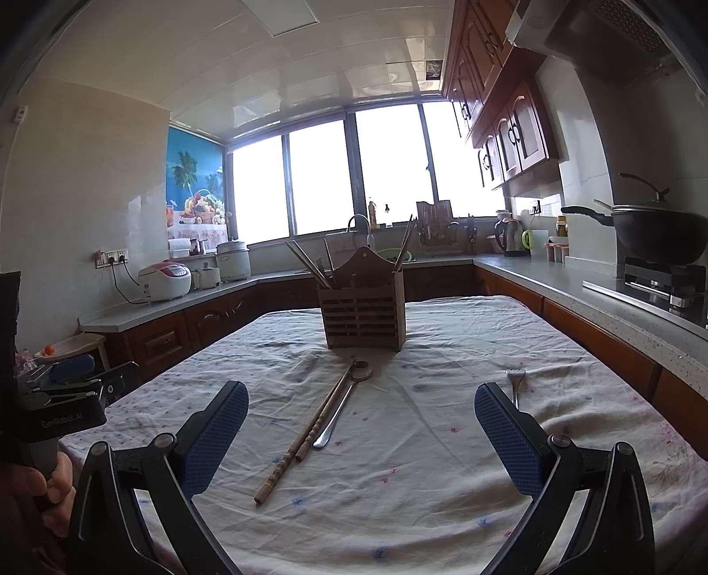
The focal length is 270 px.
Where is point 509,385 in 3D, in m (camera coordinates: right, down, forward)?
(0.191, 0.104, 0.298)

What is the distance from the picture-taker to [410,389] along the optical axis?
340 millimetres

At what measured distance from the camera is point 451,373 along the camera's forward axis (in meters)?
0.36

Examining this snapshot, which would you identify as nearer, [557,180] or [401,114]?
[557,180]

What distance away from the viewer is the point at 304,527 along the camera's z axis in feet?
0.48

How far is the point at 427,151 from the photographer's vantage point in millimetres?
2081

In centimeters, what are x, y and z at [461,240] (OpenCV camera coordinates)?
(74.5, -45.9, 186.2)

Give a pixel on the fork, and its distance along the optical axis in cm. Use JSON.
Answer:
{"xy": [514, 384], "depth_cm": 29.1}

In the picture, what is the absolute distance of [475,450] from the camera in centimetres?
20.7

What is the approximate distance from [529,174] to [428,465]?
150.2 cm

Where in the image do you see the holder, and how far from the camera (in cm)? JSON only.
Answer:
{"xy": [362, 310], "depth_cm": 48.2}

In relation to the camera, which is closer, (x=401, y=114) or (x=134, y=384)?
(x=134, y=384)

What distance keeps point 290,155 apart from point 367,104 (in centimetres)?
89.4

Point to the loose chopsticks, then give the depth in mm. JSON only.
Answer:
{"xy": [305, 436], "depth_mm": 260}

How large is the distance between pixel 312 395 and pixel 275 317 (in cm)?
51.4

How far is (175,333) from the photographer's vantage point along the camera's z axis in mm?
1076

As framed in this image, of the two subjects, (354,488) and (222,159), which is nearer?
(354,488)

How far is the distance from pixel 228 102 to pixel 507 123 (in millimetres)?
2079

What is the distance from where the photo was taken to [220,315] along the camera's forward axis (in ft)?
4.69

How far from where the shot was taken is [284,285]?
1.78 meters
